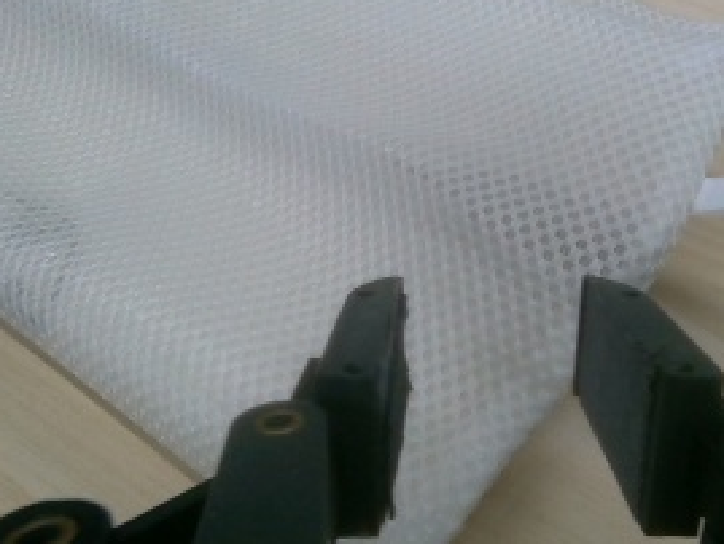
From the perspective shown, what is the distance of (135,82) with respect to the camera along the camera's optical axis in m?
0.216

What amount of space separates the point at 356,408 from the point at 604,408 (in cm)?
3.8

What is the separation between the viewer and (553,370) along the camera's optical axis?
13.4cm

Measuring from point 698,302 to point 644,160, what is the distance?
0.145 ft

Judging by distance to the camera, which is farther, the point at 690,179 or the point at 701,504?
the point at 690,179

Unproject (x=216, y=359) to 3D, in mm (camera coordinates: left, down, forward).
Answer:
(36, 22, 153)

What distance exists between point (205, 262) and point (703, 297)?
14.5cm

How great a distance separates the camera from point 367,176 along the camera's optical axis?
0.179m

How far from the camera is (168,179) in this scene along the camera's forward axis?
0.197m

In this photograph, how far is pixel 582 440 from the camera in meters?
0.148

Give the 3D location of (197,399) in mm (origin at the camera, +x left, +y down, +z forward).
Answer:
(39, 31, 147)

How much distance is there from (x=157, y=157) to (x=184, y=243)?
37 millimetres

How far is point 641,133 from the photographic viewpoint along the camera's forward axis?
0.526 ft

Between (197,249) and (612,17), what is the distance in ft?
0.487

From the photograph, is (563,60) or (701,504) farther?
(563,60)

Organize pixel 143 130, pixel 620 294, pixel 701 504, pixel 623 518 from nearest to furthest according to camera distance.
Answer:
pixel 701 504 → pixel 620 294 → pixel 623 518 → pixel 143 130

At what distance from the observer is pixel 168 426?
0.151 metres

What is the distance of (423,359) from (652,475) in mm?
76

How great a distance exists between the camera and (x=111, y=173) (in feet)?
0.664

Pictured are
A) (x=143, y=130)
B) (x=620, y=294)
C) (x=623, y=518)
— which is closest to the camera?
(x=620, y=294)

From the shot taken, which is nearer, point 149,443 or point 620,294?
point 620,294

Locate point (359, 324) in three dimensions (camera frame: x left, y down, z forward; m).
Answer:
(0.000, 0.008, 0.087)

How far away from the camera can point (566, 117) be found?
17.1cm
